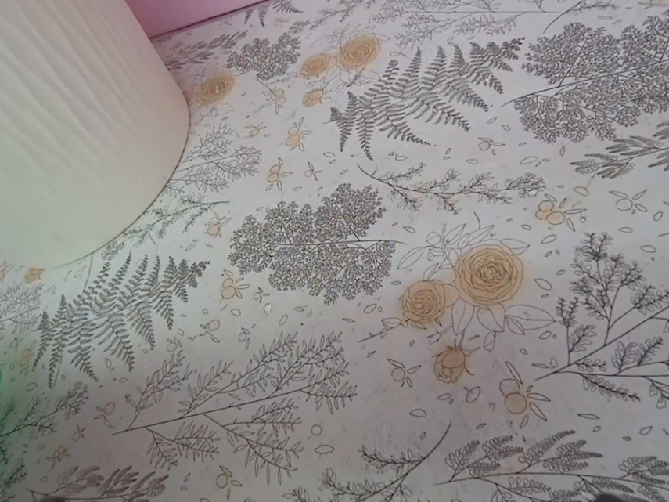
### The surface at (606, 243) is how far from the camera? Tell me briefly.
It's about 29.6 centimeters away.

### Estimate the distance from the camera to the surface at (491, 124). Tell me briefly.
It's 36.7 centimeters away.

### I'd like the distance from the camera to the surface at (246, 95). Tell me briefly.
I'd say 48.5 centimeters.

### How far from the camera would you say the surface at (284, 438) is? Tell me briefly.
Somewhere near 30.9 centimeters.

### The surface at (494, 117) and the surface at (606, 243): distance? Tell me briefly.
I'd say 11.8 centimeters.

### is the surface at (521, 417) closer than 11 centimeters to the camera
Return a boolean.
false

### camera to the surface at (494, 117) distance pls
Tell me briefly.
Depth: 36.9 centimeters.

